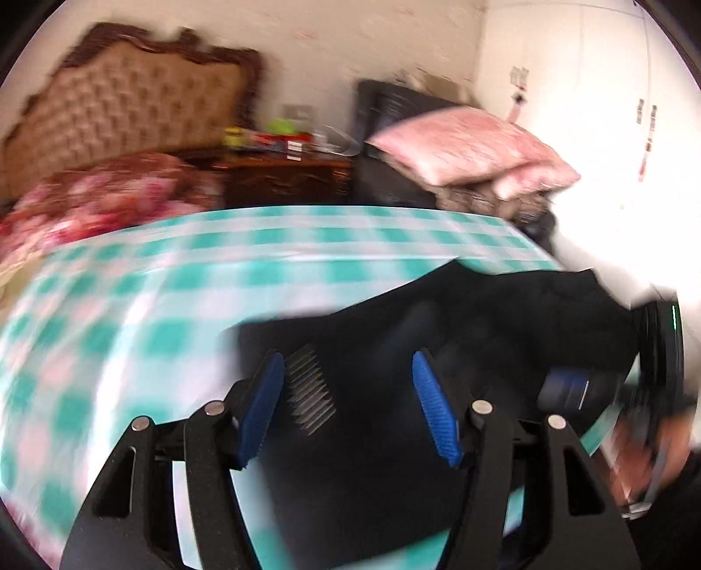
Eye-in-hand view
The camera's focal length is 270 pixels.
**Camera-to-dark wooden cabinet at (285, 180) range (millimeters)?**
~1042 millimetres

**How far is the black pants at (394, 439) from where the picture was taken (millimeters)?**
~176 millimetres

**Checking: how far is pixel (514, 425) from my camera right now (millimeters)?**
~66 millimetres

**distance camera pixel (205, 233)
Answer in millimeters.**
~439 millimetres

